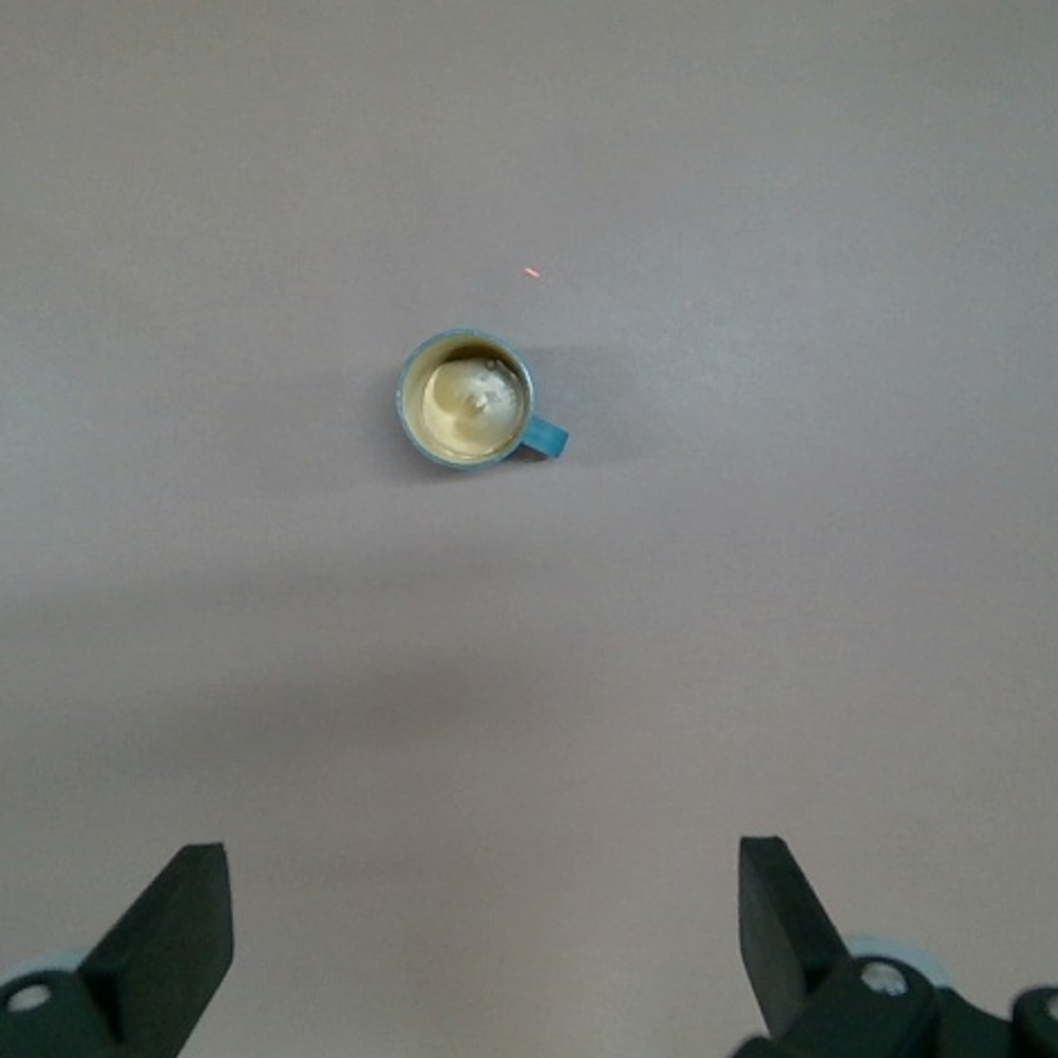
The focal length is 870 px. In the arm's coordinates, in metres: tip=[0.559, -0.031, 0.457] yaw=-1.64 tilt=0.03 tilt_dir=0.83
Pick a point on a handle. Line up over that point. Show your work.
Handle: at (544, 437)
Spot straight below the gripper: (536, 560)
Offset right in the image ≈ 0.008 m
Offset up in the image ≈ 0.087 m
Image right, in the arm's axes = (cos(yaw), sin(yaw)) = (cos(-1.64), sin(-1.64)) = (-0.069, -0.998)
Image up, in the arm's axes = (-sin(yaw), cos(yaw)) = (0.998, -0.069)
Move = offset right · image right + offset up · image up = 0.008 · (-0.069, -0.998) + 0.087 · (0.998, -0.069) = (0.086, -0.014) m
Goal = tip + move = (0.559, -0.031) + (0.086, -0.014) = (0.645, -0.045) m
Distance to move = √(0.086² + (-0.014)²) = 0.087 m
Lined up already (within 0.02 m)? 0.087 ≥ 0.02, so no
